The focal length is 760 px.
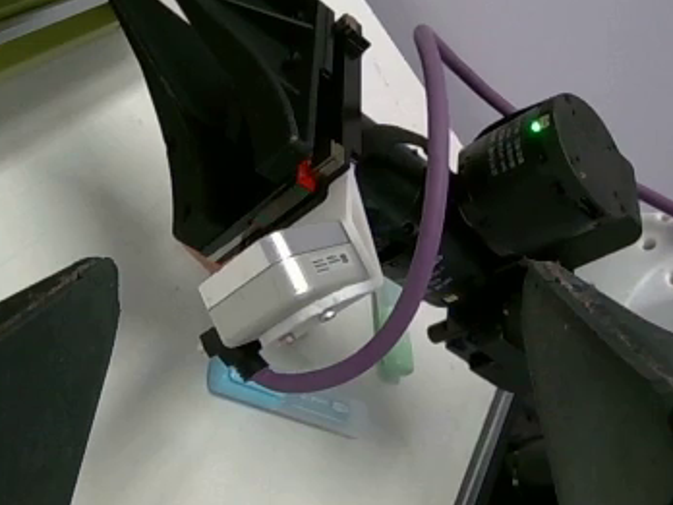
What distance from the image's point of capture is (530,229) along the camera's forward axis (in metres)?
0.305

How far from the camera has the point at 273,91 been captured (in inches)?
10.77

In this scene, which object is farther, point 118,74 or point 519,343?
point 118,74

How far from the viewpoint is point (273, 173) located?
0.900 ft

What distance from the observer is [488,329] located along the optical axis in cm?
36.0

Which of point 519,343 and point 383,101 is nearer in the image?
point 519,343

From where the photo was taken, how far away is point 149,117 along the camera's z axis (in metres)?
0.456

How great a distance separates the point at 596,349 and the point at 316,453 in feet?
1.247

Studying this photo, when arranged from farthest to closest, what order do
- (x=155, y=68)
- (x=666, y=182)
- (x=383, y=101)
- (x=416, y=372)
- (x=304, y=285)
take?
(x=666, y=182) > (x=383, y=101) > (x=416, y=372) > (x=155, y=68) > (x=304, y=285)

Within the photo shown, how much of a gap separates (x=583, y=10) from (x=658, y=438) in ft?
2.167

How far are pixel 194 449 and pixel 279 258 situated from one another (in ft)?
0.670

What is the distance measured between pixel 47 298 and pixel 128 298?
0.293 m

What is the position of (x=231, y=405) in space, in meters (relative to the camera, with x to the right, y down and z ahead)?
(-0.058, 0.084, 0.430)

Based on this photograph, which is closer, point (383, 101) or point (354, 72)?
point (354, 72)

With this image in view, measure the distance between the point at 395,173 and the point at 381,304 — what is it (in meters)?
0.242

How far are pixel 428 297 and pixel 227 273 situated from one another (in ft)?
0.488

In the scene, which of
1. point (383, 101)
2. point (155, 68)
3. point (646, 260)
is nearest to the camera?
point (155, 68)

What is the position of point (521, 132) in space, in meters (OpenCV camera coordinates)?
(0.073, -0.047, 0.295)

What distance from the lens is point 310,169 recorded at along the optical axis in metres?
0.276

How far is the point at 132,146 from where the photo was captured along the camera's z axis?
0.439 m

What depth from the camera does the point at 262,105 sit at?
0.276m

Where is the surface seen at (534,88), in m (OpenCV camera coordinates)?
(0.194, -0.161, 0.728)

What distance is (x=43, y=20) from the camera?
335 mm
